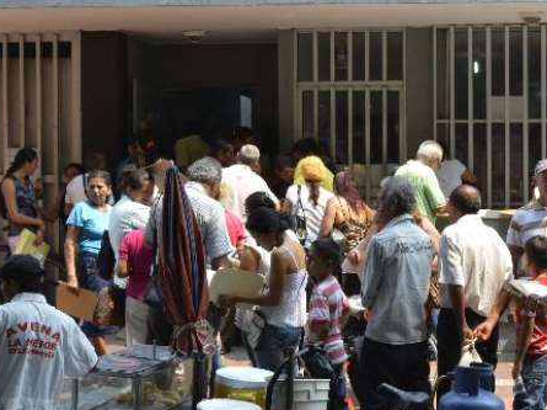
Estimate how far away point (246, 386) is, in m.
7.25
